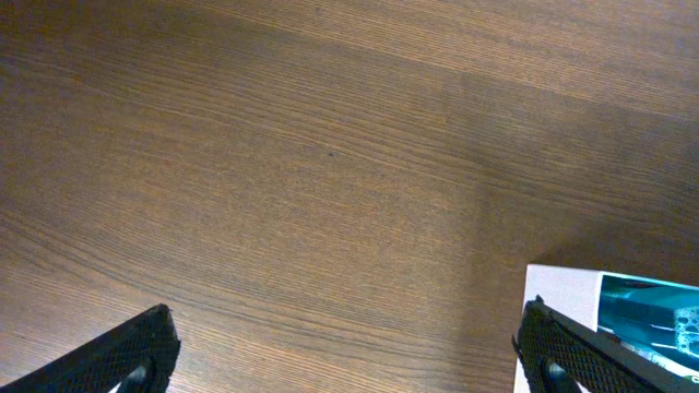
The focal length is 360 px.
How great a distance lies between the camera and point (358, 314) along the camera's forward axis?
30.1 centimetres

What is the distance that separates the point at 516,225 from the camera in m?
0.307

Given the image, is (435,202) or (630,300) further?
(435,202)

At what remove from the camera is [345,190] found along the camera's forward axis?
0.318 meters

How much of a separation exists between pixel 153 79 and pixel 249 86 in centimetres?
9.6

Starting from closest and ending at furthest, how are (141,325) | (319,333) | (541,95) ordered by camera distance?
(141,325), (319,333), (541,95)

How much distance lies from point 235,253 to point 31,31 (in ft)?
1.028

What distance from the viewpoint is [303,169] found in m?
0.322

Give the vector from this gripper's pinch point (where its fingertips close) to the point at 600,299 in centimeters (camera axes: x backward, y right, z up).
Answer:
(-11.2, 14.8, -2.7)

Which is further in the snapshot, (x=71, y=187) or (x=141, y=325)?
(x=71, y=187)

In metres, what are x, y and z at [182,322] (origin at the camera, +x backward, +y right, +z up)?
(-0.306, -0.146, -0.109)

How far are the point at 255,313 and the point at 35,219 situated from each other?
0.225 meters

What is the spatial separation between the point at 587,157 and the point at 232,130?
32.3cm

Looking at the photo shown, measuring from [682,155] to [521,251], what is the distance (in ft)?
0.553

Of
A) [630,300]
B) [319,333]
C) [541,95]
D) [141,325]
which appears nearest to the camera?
[141,325]

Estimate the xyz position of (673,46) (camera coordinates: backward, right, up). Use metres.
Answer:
(-0.326, 0.299, 0.140)

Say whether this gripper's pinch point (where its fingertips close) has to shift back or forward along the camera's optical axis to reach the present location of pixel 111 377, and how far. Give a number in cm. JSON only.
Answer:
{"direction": "back", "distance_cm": 2.5}

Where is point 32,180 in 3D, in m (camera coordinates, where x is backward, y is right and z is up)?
(-0.331, -0.300, 0.016)

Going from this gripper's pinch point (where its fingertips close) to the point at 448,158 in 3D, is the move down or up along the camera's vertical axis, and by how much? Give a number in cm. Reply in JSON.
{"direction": "up", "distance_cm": 6.8}

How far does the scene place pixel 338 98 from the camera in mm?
331

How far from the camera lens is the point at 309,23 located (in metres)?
0.344

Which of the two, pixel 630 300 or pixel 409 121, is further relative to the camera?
pixel 409 121

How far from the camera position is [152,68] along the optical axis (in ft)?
1.127

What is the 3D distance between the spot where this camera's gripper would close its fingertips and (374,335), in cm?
22.0

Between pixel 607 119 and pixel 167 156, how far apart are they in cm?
40.5

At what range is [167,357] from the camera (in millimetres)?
91

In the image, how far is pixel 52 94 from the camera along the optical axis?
344 mm
